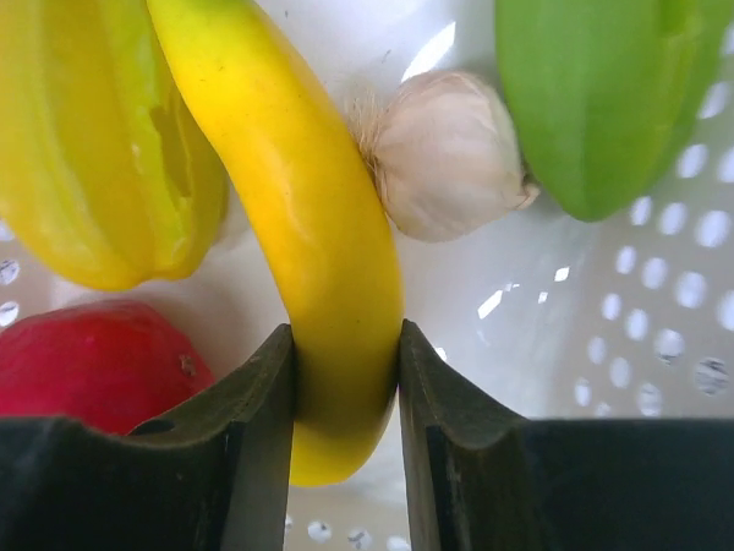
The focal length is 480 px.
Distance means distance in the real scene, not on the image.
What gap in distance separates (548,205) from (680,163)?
43 mm

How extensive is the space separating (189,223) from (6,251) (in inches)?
2.86

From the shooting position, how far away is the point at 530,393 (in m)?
0.178

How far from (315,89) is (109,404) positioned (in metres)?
0.095

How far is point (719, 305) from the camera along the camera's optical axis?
0.345 feet

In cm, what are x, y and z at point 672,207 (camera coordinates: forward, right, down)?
(12.6, 8.1, -1.8)

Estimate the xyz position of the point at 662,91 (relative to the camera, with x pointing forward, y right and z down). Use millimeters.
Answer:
(107, 67, -42)

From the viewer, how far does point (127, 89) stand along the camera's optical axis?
0.399 feet

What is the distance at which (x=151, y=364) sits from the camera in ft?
0.438

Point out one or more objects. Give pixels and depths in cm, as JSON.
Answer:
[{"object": "yellow starfruit", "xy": [86, 135], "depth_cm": 11.9}, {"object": "green vegetable", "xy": [600, 86], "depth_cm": 11.0}, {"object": "white garlic", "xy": [447, 153], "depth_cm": 11.7}, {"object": "yellow banana", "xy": [295, 195], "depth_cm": 10.8}, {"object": "red fruit", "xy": [80, 360], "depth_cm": 12.1}]

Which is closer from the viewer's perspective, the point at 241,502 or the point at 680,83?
the point at 241,502

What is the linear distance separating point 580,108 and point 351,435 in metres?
0.102

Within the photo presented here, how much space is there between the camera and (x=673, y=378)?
114 millimetres

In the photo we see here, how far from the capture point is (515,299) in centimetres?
16.9

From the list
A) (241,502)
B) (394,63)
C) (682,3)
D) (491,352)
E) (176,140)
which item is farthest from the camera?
(491,352)

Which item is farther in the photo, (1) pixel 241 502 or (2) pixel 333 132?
(2) pixel 333 132

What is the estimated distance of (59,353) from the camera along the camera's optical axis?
120 mm

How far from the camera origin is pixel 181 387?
0.142 metres
